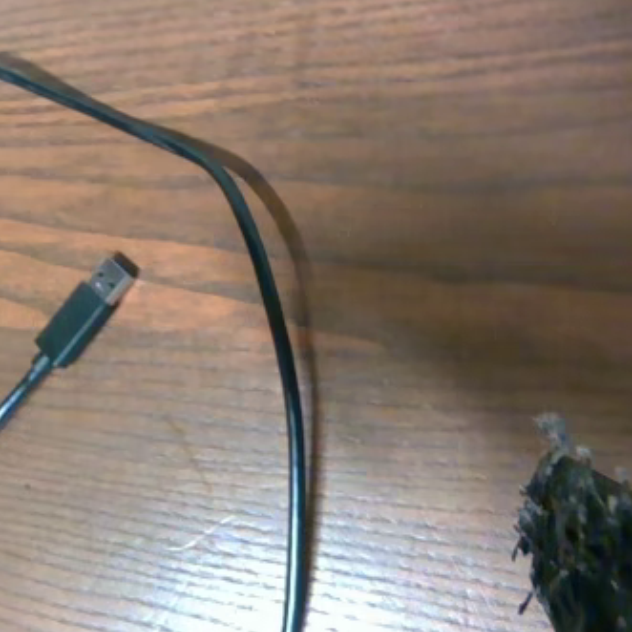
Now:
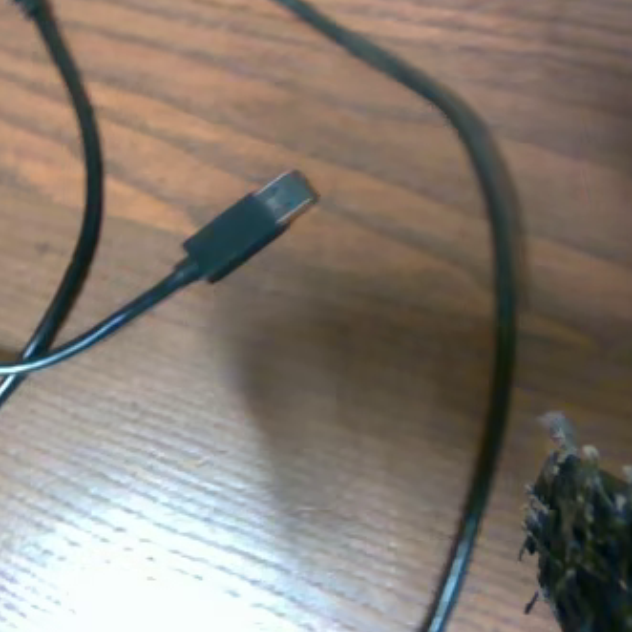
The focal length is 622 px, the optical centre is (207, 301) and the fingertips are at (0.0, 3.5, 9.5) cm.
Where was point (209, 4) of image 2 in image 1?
[32, 126]
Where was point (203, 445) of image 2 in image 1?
[86, 510]
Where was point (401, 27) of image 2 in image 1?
[181, 106]
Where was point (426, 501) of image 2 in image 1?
[267, 521]
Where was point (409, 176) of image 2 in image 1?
[206, 234]
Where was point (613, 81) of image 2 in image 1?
[355, 108]
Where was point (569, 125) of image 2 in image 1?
[326, 156]
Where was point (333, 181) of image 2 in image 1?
[149, 254]
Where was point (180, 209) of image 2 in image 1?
[36, 308]
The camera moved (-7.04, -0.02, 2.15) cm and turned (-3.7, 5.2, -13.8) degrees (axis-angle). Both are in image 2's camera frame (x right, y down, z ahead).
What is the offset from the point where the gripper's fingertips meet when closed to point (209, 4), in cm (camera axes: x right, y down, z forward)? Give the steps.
Same point in image 1: (32, 126)
Lens distortion: small
With the camera's turn undone = (32, 126) rotated by (3.7, -5.2, 13.8) degrees = (20, 31)
Disparity in x = 20 − 209 = -189 px
Pixels from centre = 20 − 207 = -187 px
Depth = (focal length × move right − pixels from centre × move ahead) ÷ disparity = (622 × (-7.04) − (-187) × 2.15) ÷ (-189) = (-4378.88 − (-402.05)) ÷ (-189) = -3976.83 ÷ (-189) = 21.0 cm
Right of the camera = (x − centre x) × depth ÷ focal length = (209 − 207) × 21.0 ÷ 622 = 0.1 cm
Down from the camera = (y − centre y) × depth ÷ focal length = (4 − 301) × 21.0 ÷ 622 = -10.0 cm
Offset = (right, down, depth) − fingertips = (0.1, -10.0, 21.0) − (0.0, 3.5, 9.5) = (0.1, -13.5, 11.5) cm
Would the fingertips close on that exact spot? no
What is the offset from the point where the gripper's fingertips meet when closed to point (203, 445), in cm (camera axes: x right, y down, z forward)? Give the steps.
Same point in image 1: (86, 510)
Lens distortion: small
With the camera's turn undone = (86, 510) rotated by (3.7, -5.2, 13.8) degrees = (-13, 430)
Disparity in x = -13 − 203 = -216 px
Pixels from centre = -13 − 207 = -220 px
Depth = (focal length × move right − pixels from centre × move ahead) ÷ disparity = (622 × (-7.04) − (-220) × 2.15) ÷ (-216) = (-4378.88 − (-473)) ÷ (-216) = -3905.88 ÷ (-216) = 18.1 cm
Right of the camera = (x − centre x) × depth ÷ focal length = (203 − 207) × 18.1 ÷ 622 = -0.1 cm
Down from the camera = (y − centre y) × depth ÷ focal length = (445 − 301) × 18.1 ÷ 622 = 4.2 cm
Offset = (right, down, depth) − fingertips = (-0.1, 4.2, 18.1) − (0.0, 3.5, 9.5) = (-0.1, 0.7, 8.6) cm
Would the fingertips close on that exact spot? no
